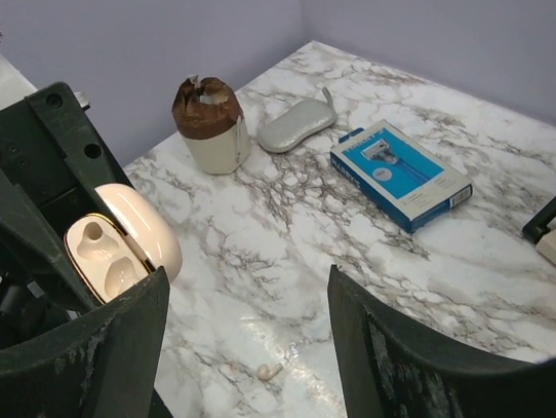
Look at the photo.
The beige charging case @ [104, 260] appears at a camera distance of 167 mm.
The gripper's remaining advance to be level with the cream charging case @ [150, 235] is 25 mm.
